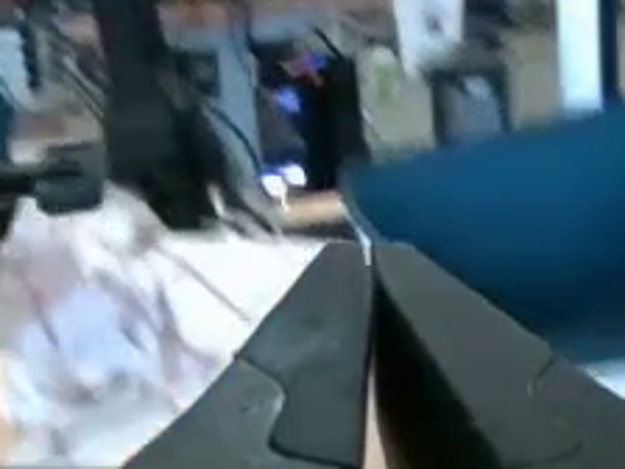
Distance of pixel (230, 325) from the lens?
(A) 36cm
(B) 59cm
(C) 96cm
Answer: (B) 59cm
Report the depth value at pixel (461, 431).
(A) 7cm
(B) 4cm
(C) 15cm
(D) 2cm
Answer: (A) 7cm
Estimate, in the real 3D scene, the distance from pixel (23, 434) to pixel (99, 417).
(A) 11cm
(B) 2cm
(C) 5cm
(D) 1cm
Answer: (C) 5cm
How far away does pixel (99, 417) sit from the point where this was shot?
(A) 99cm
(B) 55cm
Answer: (B) 55cm
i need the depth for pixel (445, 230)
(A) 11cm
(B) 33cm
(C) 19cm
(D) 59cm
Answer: (D) 59cm
